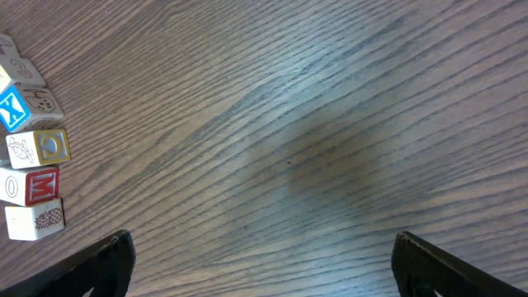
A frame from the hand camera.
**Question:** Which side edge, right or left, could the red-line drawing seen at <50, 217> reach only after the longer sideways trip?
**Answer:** Right

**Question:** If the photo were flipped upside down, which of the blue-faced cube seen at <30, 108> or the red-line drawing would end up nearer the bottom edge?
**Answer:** The blue-faced cube

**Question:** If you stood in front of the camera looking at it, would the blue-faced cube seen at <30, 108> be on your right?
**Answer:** Yes

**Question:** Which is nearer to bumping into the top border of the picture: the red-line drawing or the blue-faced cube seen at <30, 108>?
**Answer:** The blue-faced cube

